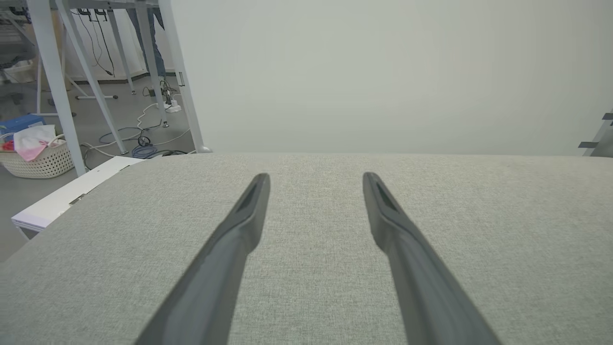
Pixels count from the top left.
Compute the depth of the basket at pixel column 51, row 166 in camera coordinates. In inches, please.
The basket at pixel column 51, row 166 sits about 38.1 in away.
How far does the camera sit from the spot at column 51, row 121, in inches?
I'd say 62.6 in.
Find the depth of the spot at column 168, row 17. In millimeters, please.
526 mm from the camera.
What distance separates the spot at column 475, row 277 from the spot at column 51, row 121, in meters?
That's roughly 2.463 m.
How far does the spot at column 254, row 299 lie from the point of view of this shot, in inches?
That's 7.7 in.
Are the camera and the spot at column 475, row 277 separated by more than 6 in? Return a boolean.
true
